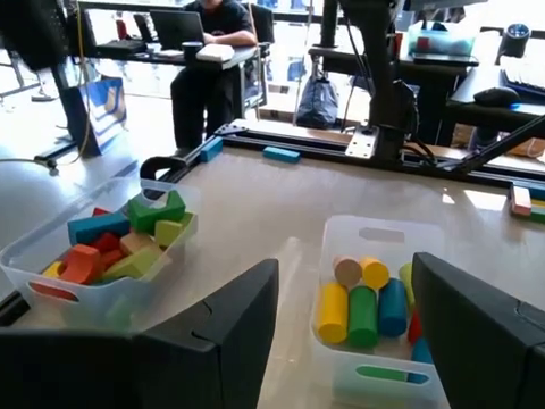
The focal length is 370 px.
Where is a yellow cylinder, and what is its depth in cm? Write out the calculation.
Pixel: (375, 268)
Endpoints: (373, 258), (377, 289)
Size in the image = sqrt((377 - 373)^2 + (289 - 258)^2) = 31 px
Real size: about 3.4 cm
Depth = focal length * real size / size in the image = 370 * 3.4 / 31 = 40.6 cm
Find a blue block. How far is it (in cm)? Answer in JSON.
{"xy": [86, 227], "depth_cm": 41.5}
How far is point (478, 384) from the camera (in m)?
0.07
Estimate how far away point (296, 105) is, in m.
3.14
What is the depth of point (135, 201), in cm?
43.9
